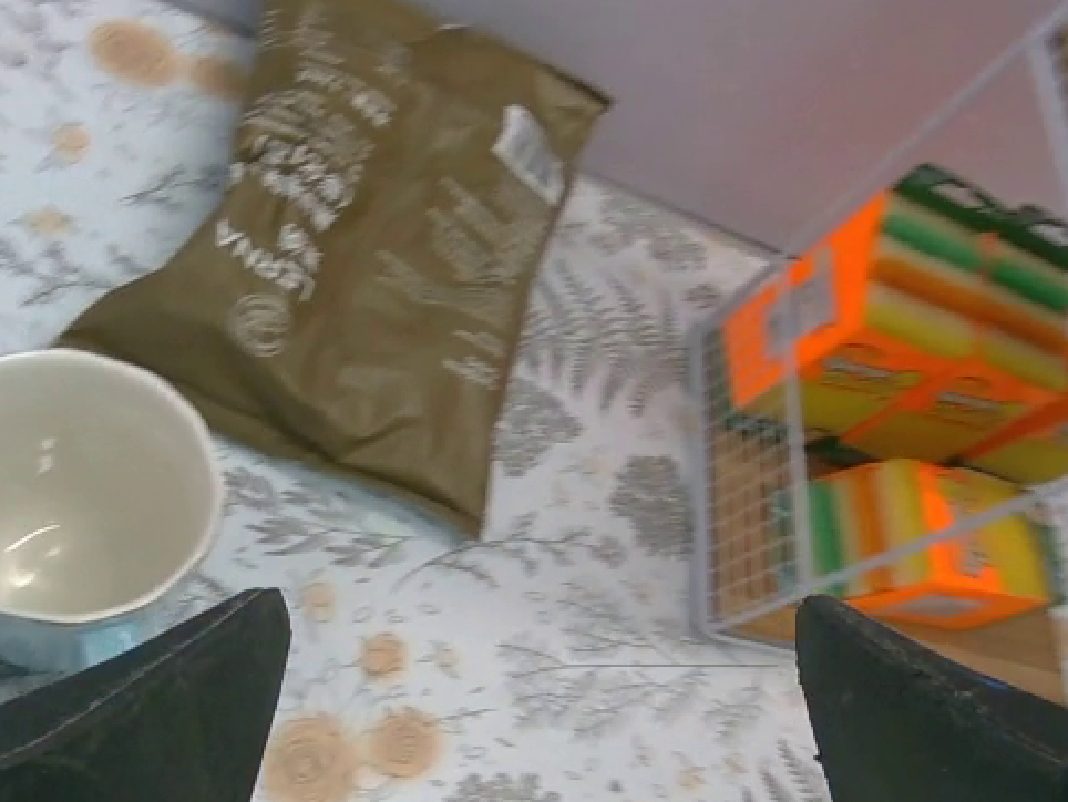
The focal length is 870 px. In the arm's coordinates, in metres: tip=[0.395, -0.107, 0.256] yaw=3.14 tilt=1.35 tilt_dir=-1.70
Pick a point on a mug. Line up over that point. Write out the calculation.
Mug: at (56, 481)
Where the gripper would land: (255, 780)
Error right in the picture ≈ -0.090 m
Error up in the picture ≈ 0.085 m
Picture right, in the arm's axes = (cos(yaw), sin(yaw)) = (cos(3.14), sin(3.14)) = (-1.000, 0.002)
Picture up, in the arm's axes = (-sin(yaw), cos(yaw)) = (-0.002, -1.000)
Move = error right * picture right + error up * picture up = -0.090 * (-1.000, 0.002) + 0.085 * (-0.002, -1.000) = (0.090, -0.085) m
Goal = tip + move = (0.395, -0.107) + (0.090, -0.085) = (0.485, -0.192) m
Length of the move = sqrt(0.090^2 + (-0.085)^2) = 0.124 m
Lined up before the move (within 0.02 m)? 0.124 >= 0.02, so no
